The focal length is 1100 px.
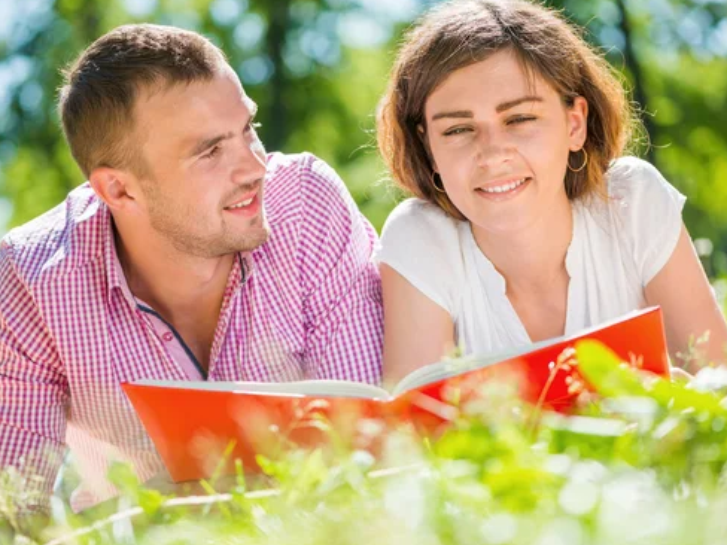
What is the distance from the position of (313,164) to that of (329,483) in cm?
227

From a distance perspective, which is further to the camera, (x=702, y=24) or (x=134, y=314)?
(x=702, y=24)

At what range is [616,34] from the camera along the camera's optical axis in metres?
14.1

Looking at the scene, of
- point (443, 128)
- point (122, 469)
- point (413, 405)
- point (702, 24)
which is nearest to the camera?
point (122, 469)

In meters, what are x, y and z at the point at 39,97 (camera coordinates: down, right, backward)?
(-2.32, -4.30, -14.61)

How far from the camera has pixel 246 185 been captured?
3190 mm

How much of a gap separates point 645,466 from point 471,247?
7.31 ft

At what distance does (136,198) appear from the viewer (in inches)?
132

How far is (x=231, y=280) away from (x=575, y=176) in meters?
1.11

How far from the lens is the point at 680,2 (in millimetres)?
13995

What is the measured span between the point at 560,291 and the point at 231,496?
2.15 m

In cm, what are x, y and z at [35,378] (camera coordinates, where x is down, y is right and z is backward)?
(31, -94, -317)

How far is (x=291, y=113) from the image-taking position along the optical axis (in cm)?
1488

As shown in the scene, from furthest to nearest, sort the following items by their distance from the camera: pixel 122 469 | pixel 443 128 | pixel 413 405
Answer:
1. pixel 443 128
2. pixel 413 405
3. pixel 122 469

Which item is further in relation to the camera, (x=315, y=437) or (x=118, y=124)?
(x=118, y=124)

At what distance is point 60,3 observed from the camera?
14.9m

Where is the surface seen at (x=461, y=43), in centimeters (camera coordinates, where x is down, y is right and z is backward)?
(-65, 28, -315)

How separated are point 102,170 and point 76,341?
0.55 m

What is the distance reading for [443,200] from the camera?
11.5ft

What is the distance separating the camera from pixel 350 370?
3215 mm

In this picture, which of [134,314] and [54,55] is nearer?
[134,314]

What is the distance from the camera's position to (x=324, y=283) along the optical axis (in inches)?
131

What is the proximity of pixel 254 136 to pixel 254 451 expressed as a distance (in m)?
1.38
